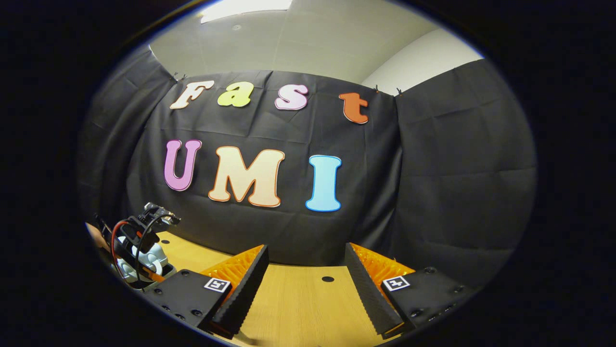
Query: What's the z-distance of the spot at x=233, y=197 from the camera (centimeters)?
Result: It's about 67 cm away.
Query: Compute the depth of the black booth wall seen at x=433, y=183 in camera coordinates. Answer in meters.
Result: About 0.62 m.
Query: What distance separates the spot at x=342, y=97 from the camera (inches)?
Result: The camera is 35 in from the spot at x=342, y=97.
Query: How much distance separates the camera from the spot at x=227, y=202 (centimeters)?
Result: The depth is 66 cm.
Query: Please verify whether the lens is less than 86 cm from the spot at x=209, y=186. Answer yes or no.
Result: yes
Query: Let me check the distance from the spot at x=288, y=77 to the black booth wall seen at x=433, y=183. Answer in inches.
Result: About 46 in.
